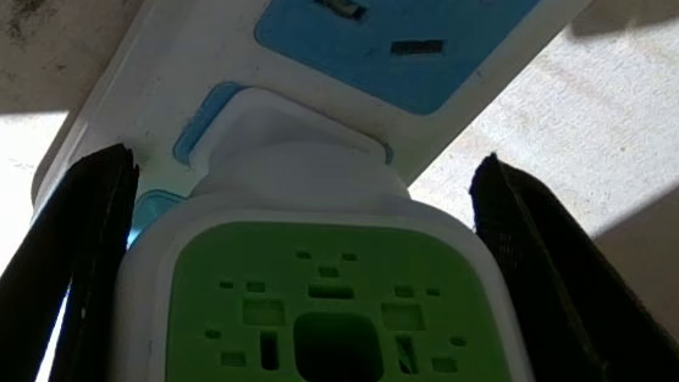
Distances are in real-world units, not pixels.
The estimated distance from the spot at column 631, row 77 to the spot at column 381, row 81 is 7.2 cm.
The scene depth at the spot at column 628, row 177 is 19.8 cm.
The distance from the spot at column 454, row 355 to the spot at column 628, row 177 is 12.8 cm.
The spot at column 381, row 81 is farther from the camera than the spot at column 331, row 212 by 3.2 cm.
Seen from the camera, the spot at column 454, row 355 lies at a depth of 8.5 cm.
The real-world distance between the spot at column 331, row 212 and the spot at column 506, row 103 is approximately 8.8 cm.
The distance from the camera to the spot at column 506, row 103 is 17.3 cm.
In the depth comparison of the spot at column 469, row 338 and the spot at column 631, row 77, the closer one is the spot at column 469, row 338.
